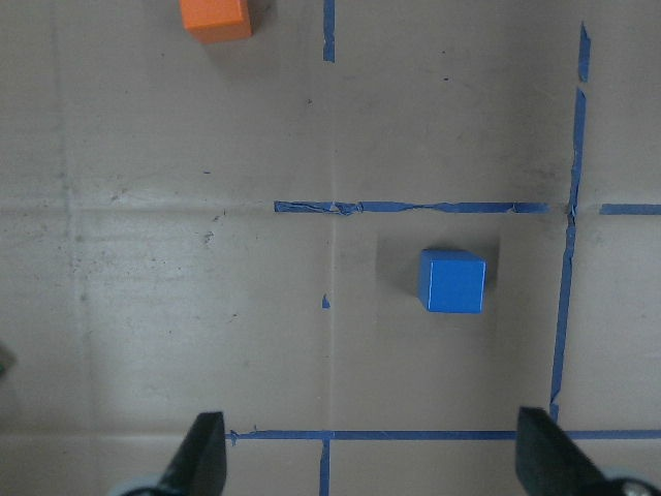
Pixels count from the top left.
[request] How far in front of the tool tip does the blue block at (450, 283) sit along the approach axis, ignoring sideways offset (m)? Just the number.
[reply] 0.263
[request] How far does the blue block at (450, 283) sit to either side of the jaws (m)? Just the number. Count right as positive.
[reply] 0.091
